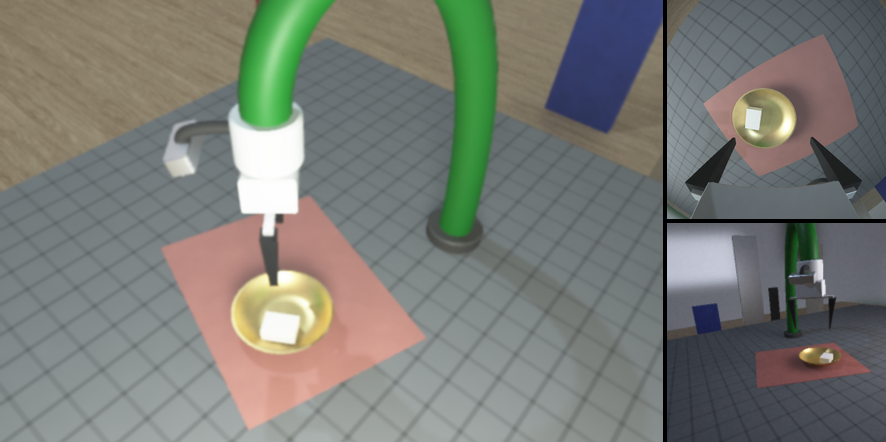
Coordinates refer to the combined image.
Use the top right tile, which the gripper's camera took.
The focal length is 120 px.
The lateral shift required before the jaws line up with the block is four centimetres left.
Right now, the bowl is eleven centimetres from the gripper tips.
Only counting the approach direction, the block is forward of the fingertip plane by nine centimetres.
